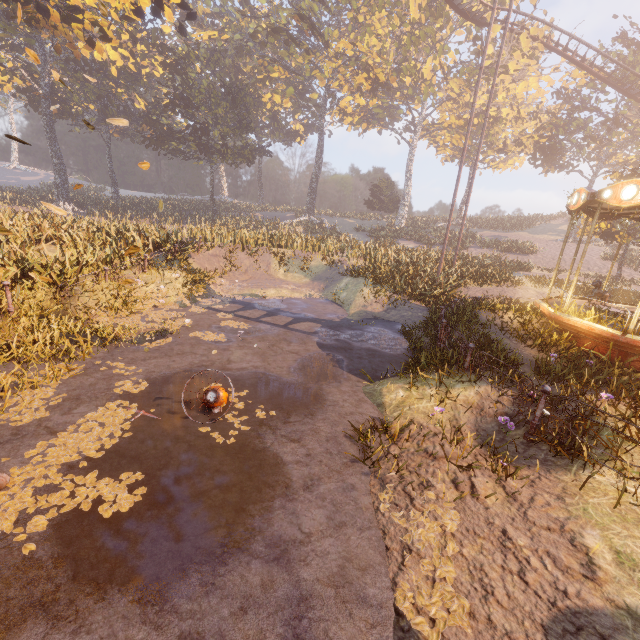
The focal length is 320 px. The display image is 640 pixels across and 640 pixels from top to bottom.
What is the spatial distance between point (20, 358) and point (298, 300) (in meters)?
10.5

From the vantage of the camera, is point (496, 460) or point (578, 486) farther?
point (496, 460)

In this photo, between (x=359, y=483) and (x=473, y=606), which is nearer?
(x=473, y=606)

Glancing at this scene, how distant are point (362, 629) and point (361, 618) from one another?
92 mm

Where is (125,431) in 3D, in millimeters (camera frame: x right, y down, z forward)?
(-3369, 1931, 5543)

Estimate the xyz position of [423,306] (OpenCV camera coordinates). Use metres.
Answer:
(4.83, -0.63, 14.92)

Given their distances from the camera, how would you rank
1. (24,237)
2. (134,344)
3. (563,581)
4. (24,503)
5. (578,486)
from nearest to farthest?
(563,581)
(24,503)
(578,486)
(134,344)
(24,237)

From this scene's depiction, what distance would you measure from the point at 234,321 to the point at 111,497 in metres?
7.85

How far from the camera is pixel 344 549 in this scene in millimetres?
3926

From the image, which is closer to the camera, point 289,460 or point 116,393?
point 289,460

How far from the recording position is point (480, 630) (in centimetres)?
316

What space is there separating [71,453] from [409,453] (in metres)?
5.42

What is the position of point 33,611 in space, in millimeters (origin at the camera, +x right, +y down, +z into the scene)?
(-2717, 2765, 3035)

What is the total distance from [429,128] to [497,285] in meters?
41.7

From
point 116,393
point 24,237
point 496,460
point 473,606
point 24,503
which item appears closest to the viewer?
point 473,606

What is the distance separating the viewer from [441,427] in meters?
5.91

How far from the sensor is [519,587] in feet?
11.7

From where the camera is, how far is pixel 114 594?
3232mm

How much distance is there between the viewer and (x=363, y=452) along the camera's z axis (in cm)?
541

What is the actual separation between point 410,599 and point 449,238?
36.0 metres

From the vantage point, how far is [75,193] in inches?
1841

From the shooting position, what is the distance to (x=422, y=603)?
338cm

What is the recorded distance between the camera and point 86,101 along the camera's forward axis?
141 feet
